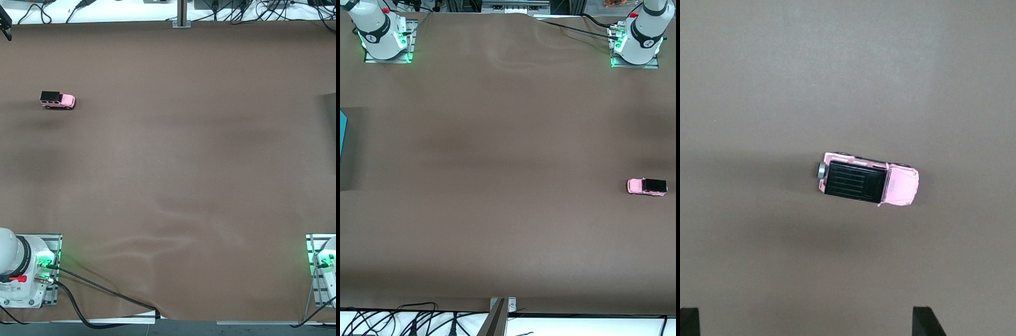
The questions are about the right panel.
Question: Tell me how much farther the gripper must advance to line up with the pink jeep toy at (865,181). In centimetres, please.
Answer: 27.4 cm.

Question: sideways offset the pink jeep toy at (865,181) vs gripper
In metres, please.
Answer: 0.053 m to the right.

